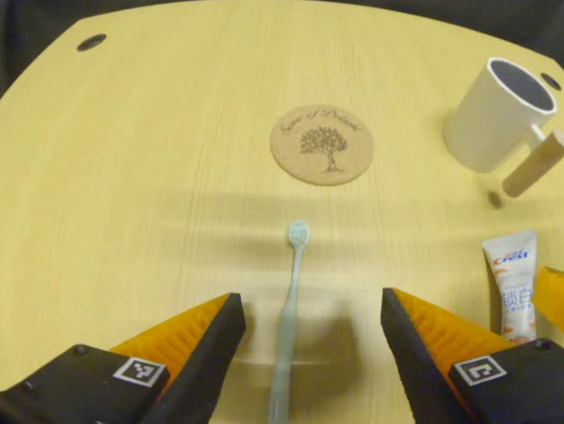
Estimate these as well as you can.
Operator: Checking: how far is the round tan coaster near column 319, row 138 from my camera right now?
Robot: About 28.1 centimeters.
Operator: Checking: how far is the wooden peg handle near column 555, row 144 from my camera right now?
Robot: About 17.4 centimeters.
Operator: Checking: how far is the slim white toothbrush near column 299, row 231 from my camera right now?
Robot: About 22.5 centimeters.
